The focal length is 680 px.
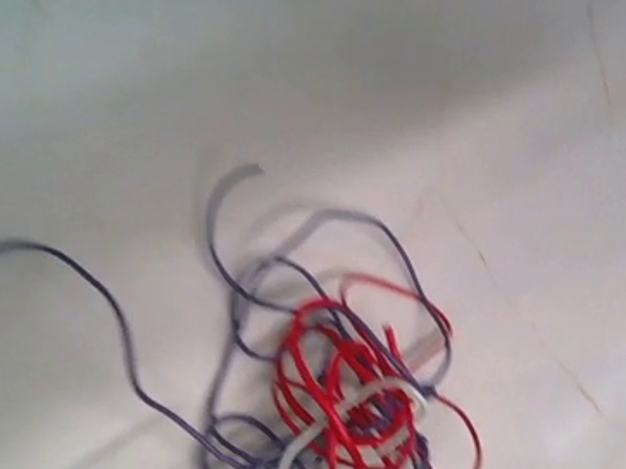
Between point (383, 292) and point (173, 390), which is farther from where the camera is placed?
point (383, 292)

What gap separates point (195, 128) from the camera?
0.24 meters

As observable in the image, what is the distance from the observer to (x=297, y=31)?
273 millimetres

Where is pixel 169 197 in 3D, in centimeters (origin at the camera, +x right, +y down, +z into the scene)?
(-4.8, -1.2, 23.0)

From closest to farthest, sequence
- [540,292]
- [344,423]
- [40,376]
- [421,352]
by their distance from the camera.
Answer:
[40,376] < [344,423] < [421,352] < [540,292]

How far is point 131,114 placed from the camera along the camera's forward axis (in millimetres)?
233

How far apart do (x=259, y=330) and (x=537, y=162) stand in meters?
0.16

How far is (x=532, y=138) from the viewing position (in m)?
0.31

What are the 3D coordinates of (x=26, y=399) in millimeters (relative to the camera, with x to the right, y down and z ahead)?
(-82, 47, 193)

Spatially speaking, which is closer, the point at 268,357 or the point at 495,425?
the point at 268,357

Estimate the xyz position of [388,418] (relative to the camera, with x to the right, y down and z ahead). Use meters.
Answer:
(0.026, 0.064, 0.232)

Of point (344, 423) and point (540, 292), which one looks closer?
point (344, 423)

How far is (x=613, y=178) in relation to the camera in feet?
1.07

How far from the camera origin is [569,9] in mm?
352

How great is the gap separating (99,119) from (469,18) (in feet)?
0.59

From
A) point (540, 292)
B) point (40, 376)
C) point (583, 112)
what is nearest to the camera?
point (40, 376)

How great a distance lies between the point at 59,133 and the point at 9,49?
0.03 m

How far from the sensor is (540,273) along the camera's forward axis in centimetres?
28.9

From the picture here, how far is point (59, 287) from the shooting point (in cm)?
20.6

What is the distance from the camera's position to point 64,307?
0.20 metres

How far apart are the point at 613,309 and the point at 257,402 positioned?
6.92 inches

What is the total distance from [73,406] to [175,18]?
0.14 metres

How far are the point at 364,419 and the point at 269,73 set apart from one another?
0.13 m
